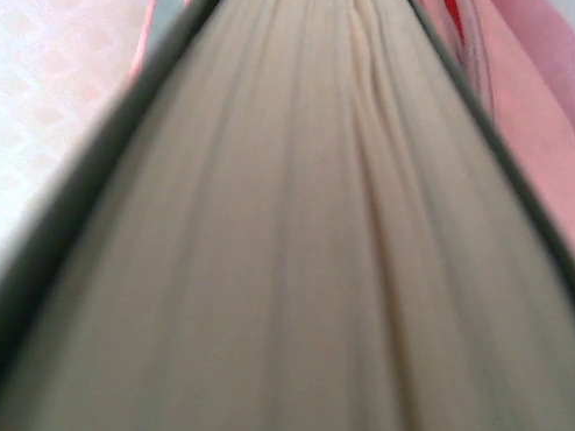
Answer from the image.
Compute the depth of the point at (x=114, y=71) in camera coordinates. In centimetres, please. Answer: Maybe 49.5 centimetres.
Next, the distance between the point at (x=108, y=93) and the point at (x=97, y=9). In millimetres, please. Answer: Just about 89 millimetres.
